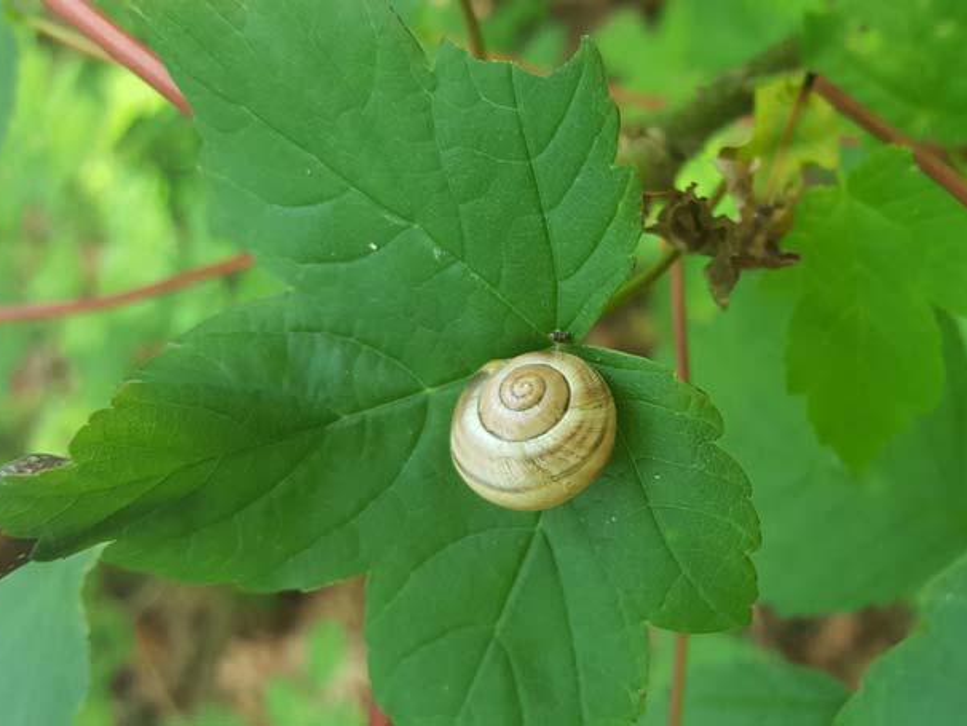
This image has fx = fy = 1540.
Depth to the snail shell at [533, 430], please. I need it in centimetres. approx. 18.3 centimetres
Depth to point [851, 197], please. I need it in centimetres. approx. 19.9 centimetres
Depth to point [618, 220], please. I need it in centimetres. approx. 17.4 centimetres
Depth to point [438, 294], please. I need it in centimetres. approx. 18.2 centimetres
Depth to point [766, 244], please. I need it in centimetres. approx. 19.1 centimetres
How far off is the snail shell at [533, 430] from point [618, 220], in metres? approx. 0.027 metres
